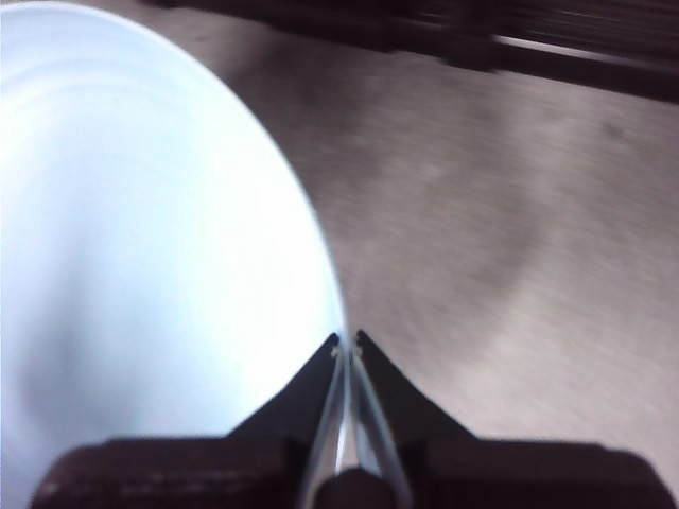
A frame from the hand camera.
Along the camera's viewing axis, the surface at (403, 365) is 24 cm out.
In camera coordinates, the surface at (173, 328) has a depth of 17 cm.
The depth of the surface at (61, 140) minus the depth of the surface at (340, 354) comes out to 6 cm.
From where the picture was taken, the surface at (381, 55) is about 24 cm away.
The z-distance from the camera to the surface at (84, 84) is 17 cm.
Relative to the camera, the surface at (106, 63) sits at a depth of 16 cm.
